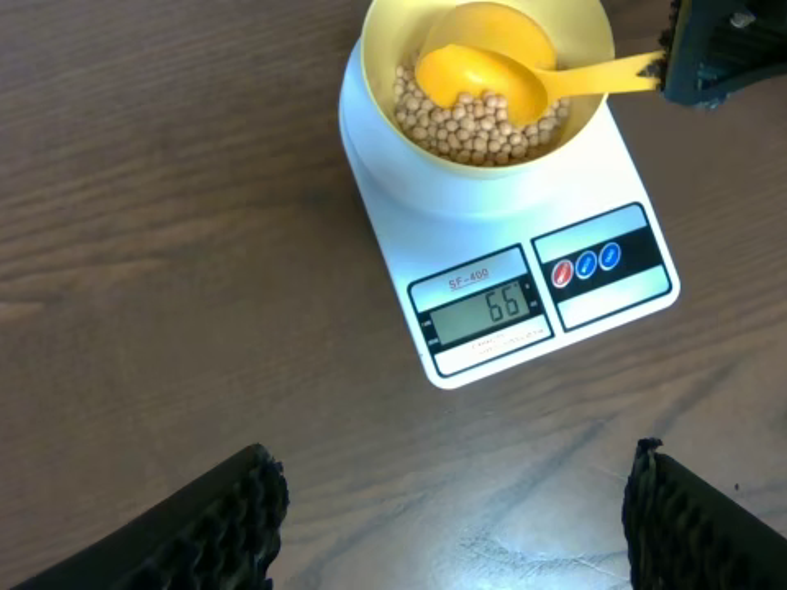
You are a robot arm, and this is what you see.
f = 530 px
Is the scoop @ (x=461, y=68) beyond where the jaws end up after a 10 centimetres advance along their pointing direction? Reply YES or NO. YES.
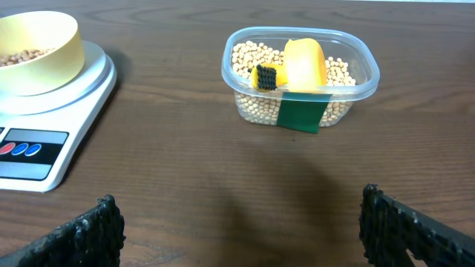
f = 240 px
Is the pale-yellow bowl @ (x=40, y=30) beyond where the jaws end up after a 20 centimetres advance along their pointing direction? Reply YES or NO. YES.
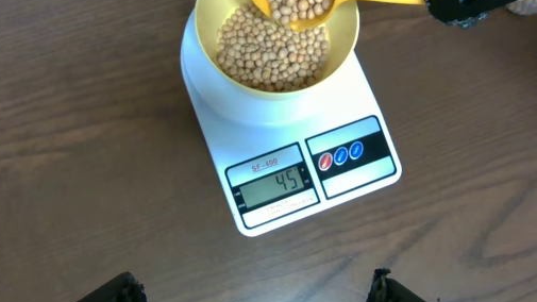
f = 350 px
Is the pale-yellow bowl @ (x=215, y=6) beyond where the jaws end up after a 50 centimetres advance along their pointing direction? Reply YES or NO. NO.
